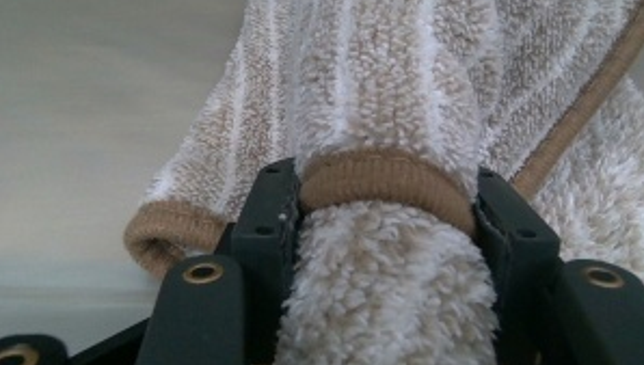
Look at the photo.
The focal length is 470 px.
nearer the camera? the spot at pixel column 195, row 335 or the bunched beige striped towel at pixel column 452, row 44
Answer in JSON.
=> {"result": "spot at pixel column 195, row 335"}
In terms of distance from the camera, by what margin does the spot at pixel column 504, row 85 exceed the spot at pixel column 279, row 273? In metres, please. Answer in JSON.
=> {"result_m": 0.047}
What is the distance between the camera and the spot at pixel column 413, row 331? In metres, please. Answer in JSON.
=> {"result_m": 0.065}
Calculate the distance from the spot at pixel column 91, row 102 to the bunched beige striped towel at pixel column 452, row 44. In metres, please. Answer in JSON.
=> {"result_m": 0.145}
The spot at pixel column 504, row 85 from the spot at pixel column 461, row 359, distance? In metres, please. Answer in JSON.
=> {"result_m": 0.082}
